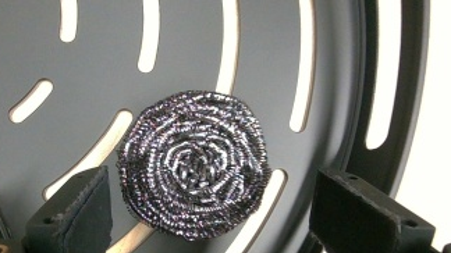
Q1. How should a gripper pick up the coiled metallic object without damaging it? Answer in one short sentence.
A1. Squeeze it gently from opposite sides so the springy strands aren't crushed or snagged.

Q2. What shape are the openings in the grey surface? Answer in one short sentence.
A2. They are long, narrow slots with rounded ends, some of them gently curved.

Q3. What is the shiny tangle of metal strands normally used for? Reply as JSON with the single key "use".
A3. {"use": "scrubbing dirty pots and pans"}

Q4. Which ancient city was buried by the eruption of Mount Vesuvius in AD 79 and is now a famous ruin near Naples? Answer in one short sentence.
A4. The city was Pompeii.

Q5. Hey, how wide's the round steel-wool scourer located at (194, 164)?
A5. Approx. 55 millimetres

